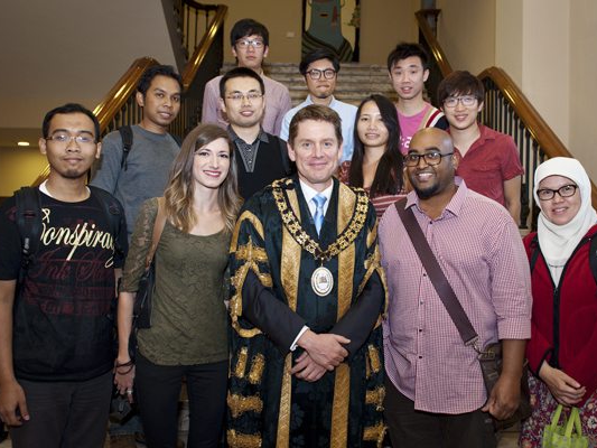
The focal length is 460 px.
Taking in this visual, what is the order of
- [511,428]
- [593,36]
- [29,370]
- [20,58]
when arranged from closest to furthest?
[29,370] → [511,428] → [593,36] → [20,58]

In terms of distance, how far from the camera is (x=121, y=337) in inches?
75.8

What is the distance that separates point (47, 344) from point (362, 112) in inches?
69.8

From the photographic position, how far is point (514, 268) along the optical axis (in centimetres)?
178

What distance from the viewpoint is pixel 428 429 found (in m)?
1.93

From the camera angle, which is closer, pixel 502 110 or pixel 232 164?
pixel 232 164

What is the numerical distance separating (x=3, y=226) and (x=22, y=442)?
0.83m

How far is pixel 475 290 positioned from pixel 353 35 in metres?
9.66

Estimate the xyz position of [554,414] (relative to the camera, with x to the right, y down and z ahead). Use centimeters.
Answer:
(107, 79, 190)

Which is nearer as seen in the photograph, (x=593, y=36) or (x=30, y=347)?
(x=30, y=347)

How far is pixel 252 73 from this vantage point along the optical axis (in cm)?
254

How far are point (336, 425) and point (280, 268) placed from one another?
632mm

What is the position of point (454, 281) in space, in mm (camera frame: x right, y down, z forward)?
(629, 233, 1853)

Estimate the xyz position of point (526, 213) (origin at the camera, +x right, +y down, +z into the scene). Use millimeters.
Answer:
(1888, -88, 3785)

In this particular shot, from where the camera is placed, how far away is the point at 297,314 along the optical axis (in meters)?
1.69

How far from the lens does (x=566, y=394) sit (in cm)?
186

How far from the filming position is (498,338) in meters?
1.84

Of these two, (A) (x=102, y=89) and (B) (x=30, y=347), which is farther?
(A) (x=102, y=89)

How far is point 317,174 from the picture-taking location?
179 centimetres

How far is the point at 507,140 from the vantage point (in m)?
2.64

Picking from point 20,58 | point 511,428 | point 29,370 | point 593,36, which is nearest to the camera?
point 29,370

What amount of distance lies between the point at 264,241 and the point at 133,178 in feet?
3.67

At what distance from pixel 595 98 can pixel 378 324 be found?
348 centimetres
